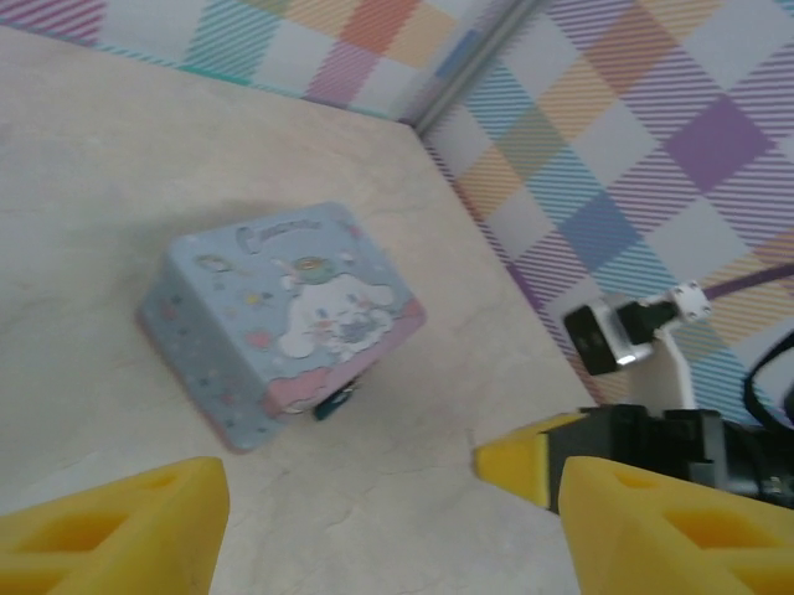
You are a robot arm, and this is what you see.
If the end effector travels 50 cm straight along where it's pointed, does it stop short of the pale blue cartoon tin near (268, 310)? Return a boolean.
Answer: false
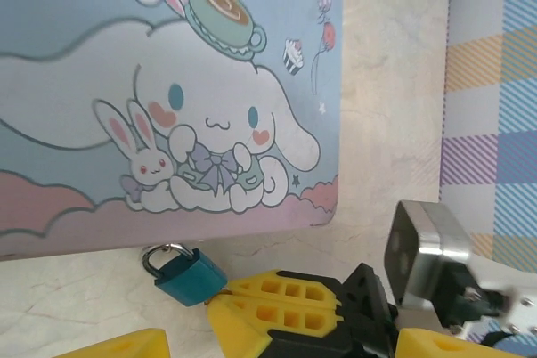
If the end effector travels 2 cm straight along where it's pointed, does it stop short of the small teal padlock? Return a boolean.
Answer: true
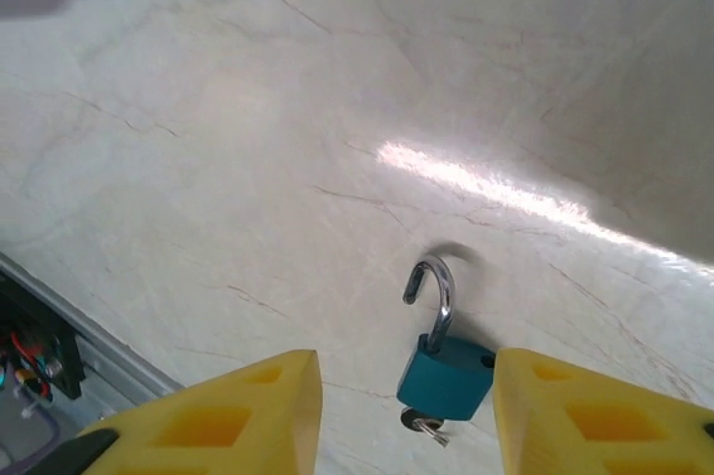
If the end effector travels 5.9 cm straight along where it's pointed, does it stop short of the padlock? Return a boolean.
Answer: false
